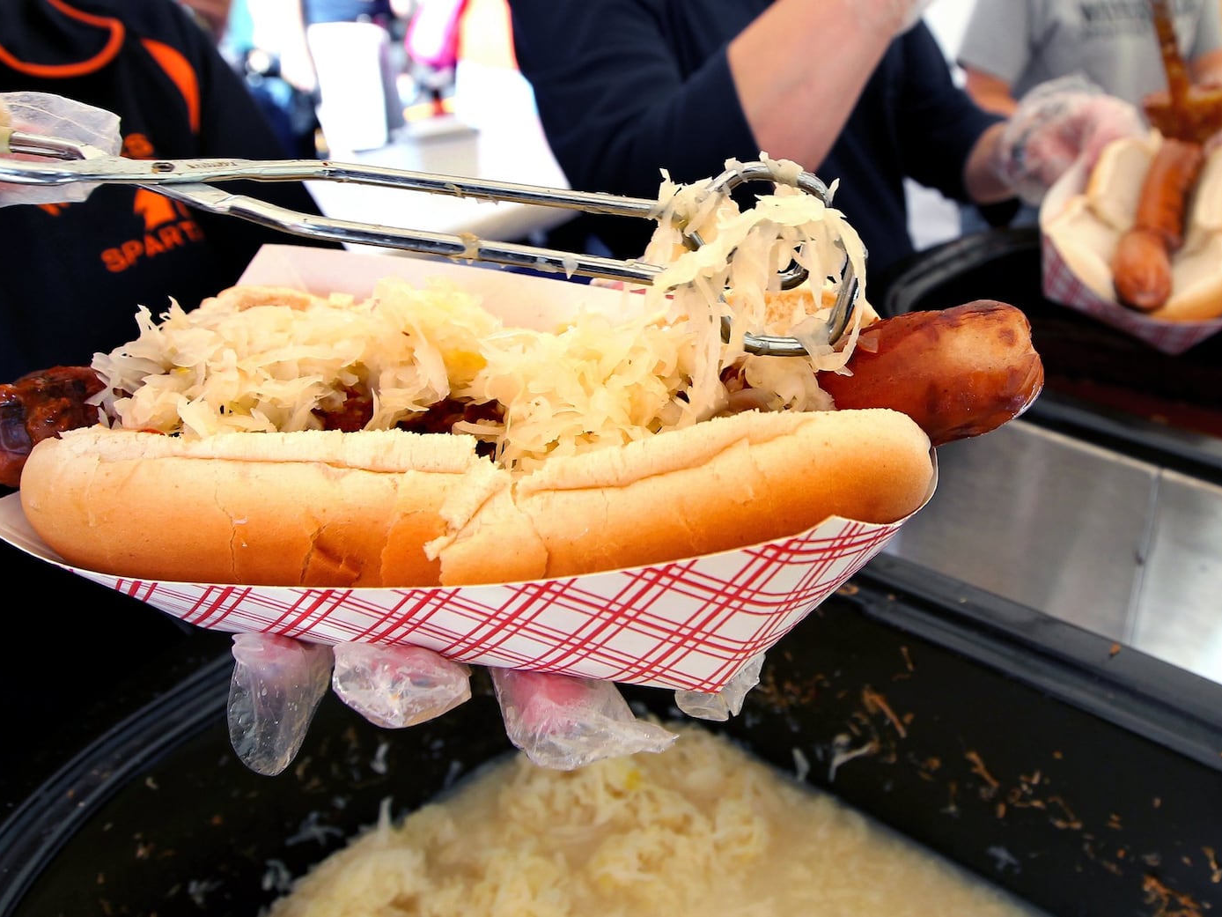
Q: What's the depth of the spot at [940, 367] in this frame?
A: 16.1 centimeters
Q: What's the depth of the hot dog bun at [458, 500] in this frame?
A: 16.7 centimeters
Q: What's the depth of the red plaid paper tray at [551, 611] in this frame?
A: 15.9 centimeters
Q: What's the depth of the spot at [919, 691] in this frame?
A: 23.4 centimeters
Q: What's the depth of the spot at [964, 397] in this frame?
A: 15.9 centimeters
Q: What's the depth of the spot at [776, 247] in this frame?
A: 16.7 centimeters
